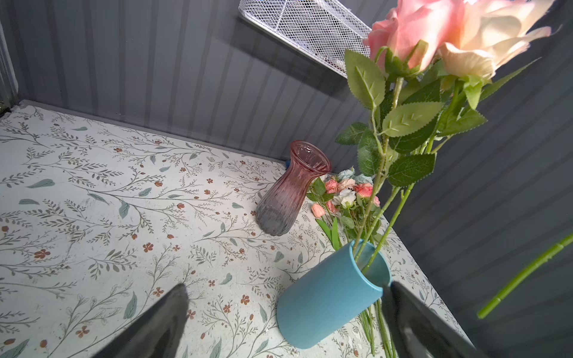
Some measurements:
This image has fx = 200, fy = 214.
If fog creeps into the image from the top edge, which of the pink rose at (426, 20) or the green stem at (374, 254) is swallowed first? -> the pink rose
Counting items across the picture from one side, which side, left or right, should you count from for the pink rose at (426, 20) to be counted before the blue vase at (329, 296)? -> right
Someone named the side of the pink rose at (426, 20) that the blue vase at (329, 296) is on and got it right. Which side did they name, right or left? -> left
